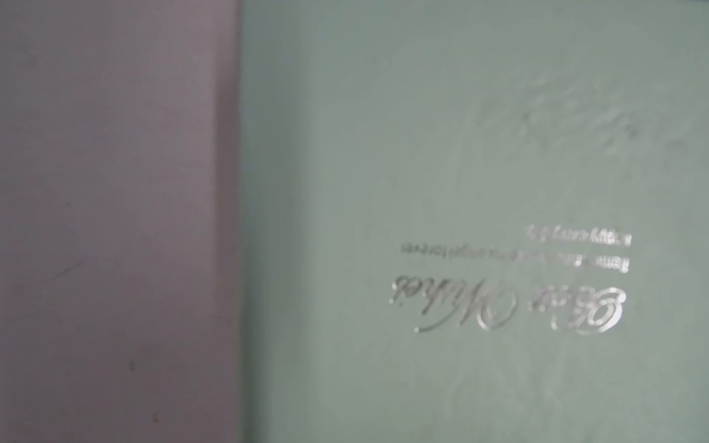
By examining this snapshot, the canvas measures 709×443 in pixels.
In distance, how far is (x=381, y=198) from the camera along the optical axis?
0.207 feet

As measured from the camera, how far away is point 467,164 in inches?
2.37

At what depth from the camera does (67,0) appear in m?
0.102

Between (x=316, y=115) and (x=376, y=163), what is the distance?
0.044 ft

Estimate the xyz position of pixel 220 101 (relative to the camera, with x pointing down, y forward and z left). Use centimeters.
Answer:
(-2.6, 9.7, 3.1)

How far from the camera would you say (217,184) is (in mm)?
96

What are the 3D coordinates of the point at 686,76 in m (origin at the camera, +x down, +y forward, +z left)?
(-0.025, 0.056, -0.060)

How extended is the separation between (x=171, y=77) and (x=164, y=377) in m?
0.070

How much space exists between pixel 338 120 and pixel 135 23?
0.210 ft

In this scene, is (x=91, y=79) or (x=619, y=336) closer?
(x=619, y=336)

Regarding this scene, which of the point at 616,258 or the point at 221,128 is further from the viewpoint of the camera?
the point at 221,128

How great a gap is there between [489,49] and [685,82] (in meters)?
0.036

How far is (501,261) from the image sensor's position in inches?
2.28

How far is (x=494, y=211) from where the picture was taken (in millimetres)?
59

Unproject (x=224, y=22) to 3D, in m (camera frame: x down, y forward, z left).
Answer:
(-0.044, 0.097, 0.029)

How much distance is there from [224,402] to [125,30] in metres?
0.088

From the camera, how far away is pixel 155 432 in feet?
0.319

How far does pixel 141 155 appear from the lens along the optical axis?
0.099 meters

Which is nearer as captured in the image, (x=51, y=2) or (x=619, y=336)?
(x=619, y=336)

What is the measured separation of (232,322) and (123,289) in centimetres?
2.8

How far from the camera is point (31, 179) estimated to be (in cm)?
10.3
